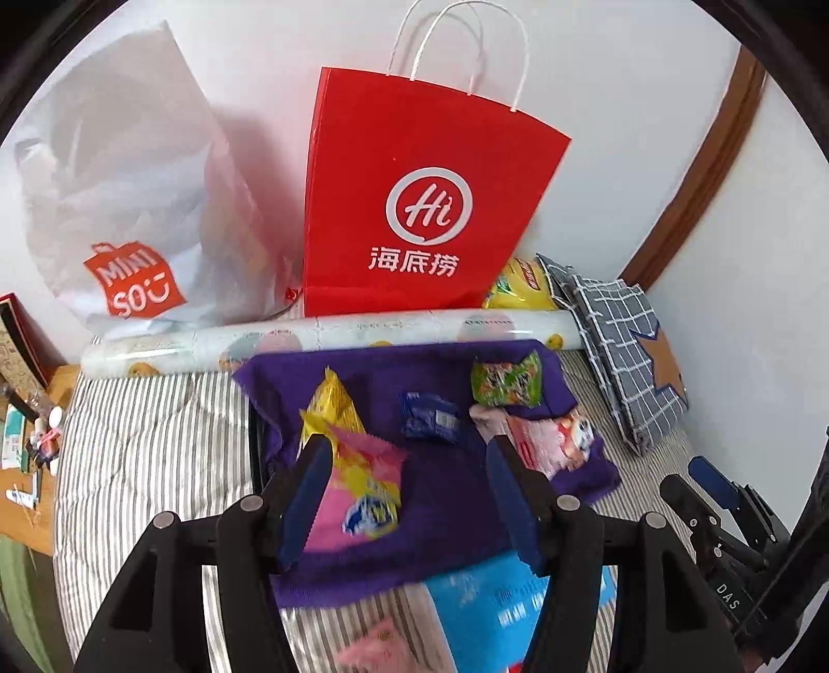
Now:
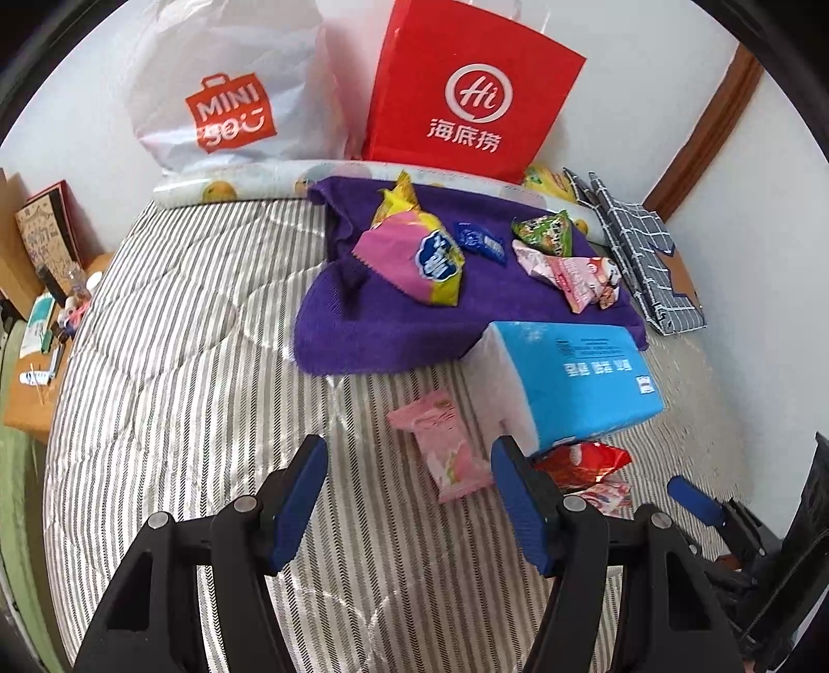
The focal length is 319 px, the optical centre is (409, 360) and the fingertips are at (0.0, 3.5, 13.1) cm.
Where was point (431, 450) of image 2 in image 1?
out of view
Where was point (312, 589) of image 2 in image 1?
out of view
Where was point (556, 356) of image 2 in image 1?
[491, 610]
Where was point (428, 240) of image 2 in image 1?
[353, 511]
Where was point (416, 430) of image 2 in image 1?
[367, 666]
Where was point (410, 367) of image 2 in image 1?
[355, 600]
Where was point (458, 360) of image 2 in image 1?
[403, 587]
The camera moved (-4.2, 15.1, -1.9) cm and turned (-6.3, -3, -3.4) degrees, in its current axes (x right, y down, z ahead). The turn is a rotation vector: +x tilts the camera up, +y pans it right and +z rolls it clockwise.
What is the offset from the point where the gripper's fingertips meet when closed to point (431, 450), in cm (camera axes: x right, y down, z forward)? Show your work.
Same point in image 1: out of view, so can't triangulate
Depth by eye ≈ 18.3 cm
Right of the camera = (x - centre x) * depth / focal length = (431 - 409) * 18.3 / 319 = 1.3 cm
Down from the camera = (y - centre y) * depth / focal length = (450 - 360) * 18.3 / 319 = 5.2 cm
From the fingertips = (right, down, depth) - fingertips = (1.3, 5.2, 18.3) - (0.0, 3.5, 13.1) = (1.3, 1.7, 5.2) cm
Between the fingers? no
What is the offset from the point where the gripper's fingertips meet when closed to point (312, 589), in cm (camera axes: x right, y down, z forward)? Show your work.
Same point in image 1: out of view, so can't triangulate
Depth by eye ≈ 13.6 cm
Right of the camera ≈ -5.3 cm
Down from the camera ≈ 12.6 cm
From the fingertips = (right, down, depth) - fingertips = (-5.3, 12.6, 13.6) - (0.0, 3.5, 13.1) = (-5.3, 9.1, 0.5) cm
Between the fingers? no
